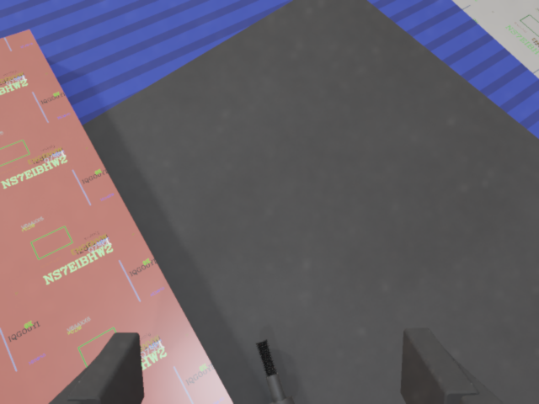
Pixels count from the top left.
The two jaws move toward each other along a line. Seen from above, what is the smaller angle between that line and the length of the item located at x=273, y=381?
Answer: about 72 degrees
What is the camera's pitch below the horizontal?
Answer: about 65 degrees
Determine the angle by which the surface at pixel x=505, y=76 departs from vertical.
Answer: about 90 degrees
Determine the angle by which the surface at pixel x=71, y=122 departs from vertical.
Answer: about 90 degrees
